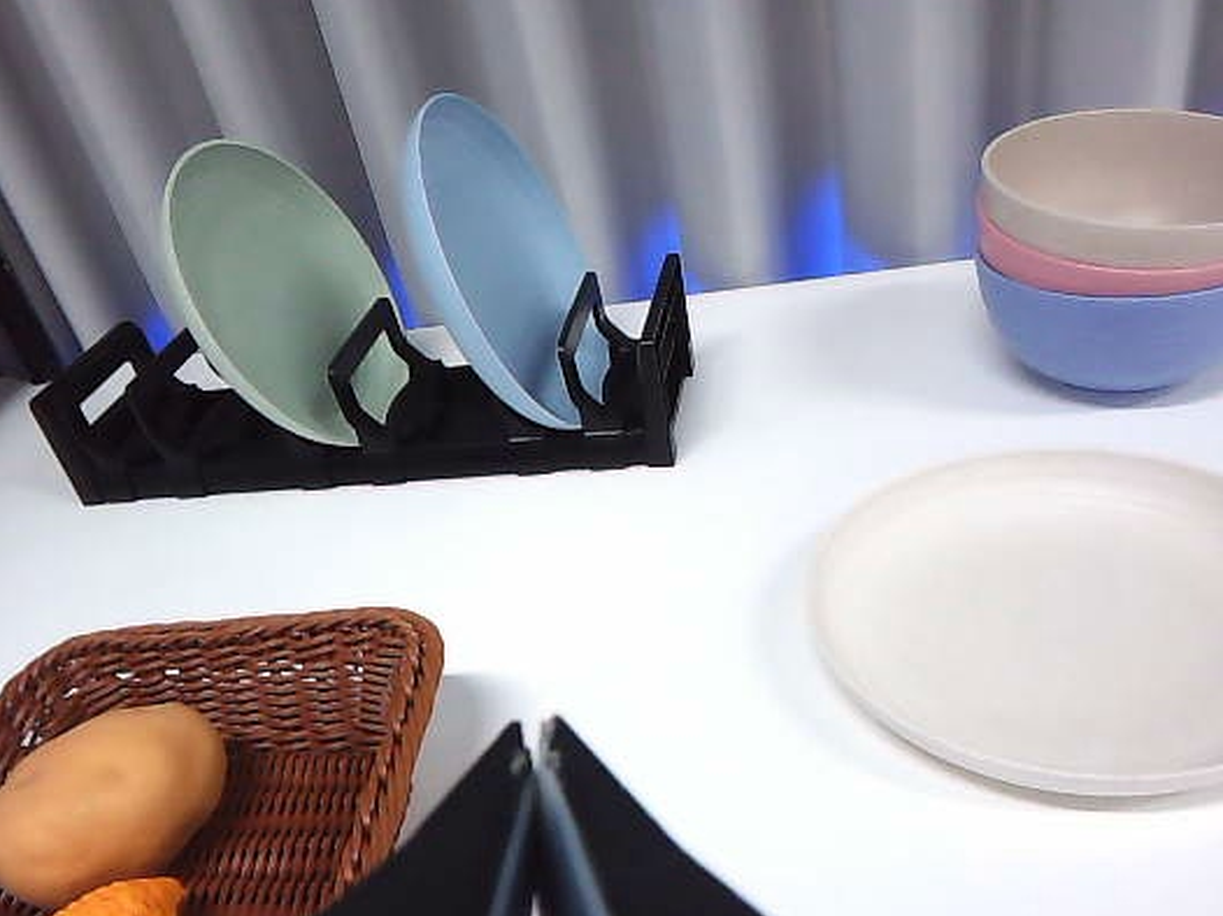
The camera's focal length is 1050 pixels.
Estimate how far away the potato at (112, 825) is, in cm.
39.9
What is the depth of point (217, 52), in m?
0.74
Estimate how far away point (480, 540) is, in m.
0.58
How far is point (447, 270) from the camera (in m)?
0.53
